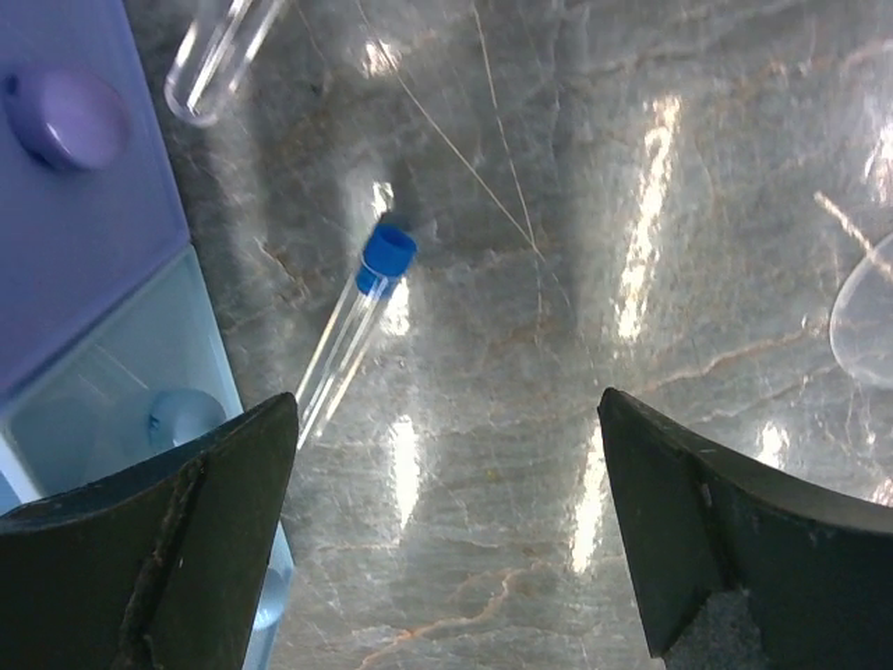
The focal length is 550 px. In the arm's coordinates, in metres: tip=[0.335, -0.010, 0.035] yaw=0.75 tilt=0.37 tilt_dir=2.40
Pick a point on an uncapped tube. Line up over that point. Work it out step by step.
Uncapped tube: at (223, 53)
Going straight down, the gripper lands at: (451, 356)
Gap right in the picture ≈ -0.053 m
Gap up in the picture ≈ 0.086 m
Picture right, in the arm's axes = (cos(yaw), sin(yaw)) = (cos(0.75), sin(0.75)) = (0.732, 0.682)
Picture up, in the arm's axes = (-sin(yaw), cos(yaw)) = (-0.682, 0.732)
Move = gap right × picture right + gap up × picture up = -0.053 × (0.732, 0.682) + 0.086 × (-0.682, 0.732) = (-0.097, 0.027) m
Goal = tip + move = (0.335, -0.010) + (-0.097, 0.027) = (0.238, 0.017) m
Distance to move = √((-0.097)² + 0.027²) = 0.101 m
Already lined up (within 0.02 m)? 0.101 ≥ 0.02, so no
